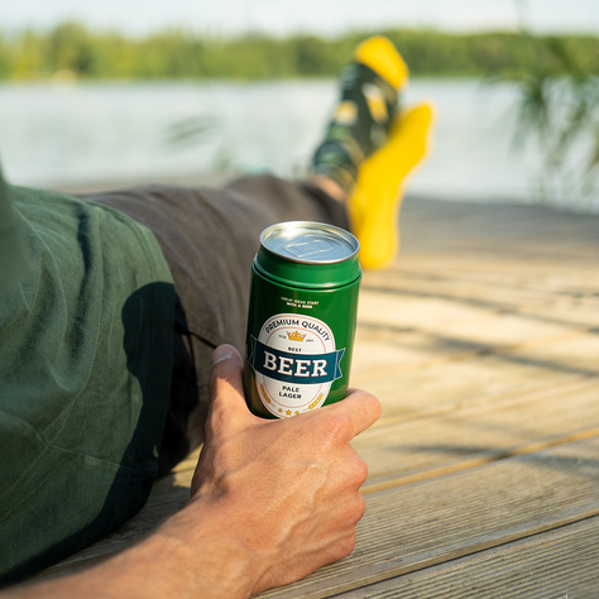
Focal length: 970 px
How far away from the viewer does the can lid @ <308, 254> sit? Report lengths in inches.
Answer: 22.3 in
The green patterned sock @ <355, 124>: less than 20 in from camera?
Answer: nope
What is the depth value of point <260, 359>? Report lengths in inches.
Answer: 22.3 in
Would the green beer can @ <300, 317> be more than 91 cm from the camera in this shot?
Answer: nope
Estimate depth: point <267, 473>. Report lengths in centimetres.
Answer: 54.9 cm
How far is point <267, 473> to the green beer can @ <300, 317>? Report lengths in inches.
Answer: 3.5 in
